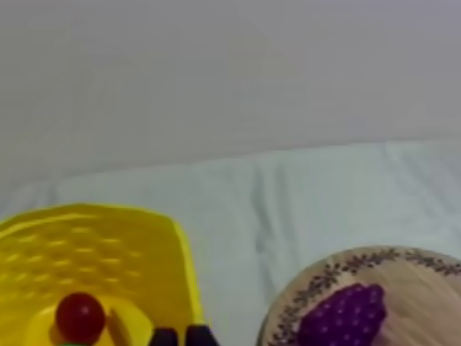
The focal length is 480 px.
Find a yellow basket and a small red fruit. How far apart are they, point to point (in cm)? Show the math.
Yellow basket: pixel (107, 251), depth ≈ 46.4 cm
Small red fruit: pixel (79, 314), depth ≈ 42.1 cm
Offset in the image plane ≈ 5.9 cm
Depth offset = 46.4 - 42.1 = 4.3 cm
Distance = sqrt(offset in the image plane^2 + depth offset^2) = sqrt(5.9^2 + 4.3^2) = 7.3 cm
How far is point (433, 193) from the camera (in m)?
0.585
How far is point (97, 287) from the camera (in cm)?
48.2
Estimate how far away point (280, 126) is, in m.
0.687
